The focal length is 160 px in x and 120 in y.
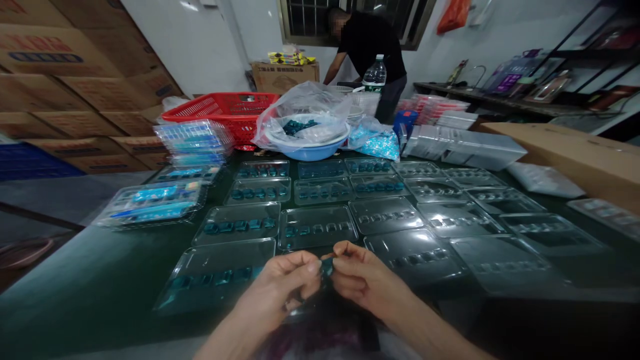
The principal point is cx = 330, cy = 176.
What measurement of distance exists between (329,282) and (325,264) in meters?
0.029

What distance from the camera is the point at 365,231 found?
0.324 meters

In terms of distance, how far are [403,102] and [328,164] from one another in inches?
31.62

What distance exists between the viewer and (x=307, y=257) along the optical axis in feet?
0.697

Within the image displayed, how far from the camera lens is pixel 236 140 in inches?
21.45

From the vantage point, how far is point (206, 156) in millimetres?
474

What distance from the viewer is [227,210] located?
36.6cm

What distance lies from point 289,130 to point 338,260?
1.611ft

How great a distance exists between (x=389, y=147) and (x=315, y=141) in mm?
308

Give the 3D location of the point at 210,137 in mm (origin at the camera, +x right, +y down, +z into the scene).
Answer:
(-350, -150, 460)

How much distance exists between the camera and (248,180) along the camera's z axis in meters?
0.452

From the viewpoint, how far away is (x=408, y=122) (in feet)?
2.091

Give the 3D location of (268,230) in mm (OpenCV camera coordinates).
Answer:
(-128, 149, 327)

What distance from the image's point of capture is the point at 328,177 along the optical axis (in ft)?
1.556

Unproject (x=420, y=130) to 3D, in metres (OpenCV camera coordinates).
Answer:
(0.325, -0.219, 0.569)

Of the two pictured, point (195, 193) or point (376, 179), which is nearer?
point (195, 193)

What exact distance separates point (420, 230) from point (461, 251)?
7.8 cm

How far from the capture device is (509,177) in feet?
1.675

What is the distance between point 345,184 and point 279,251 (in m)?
0.259
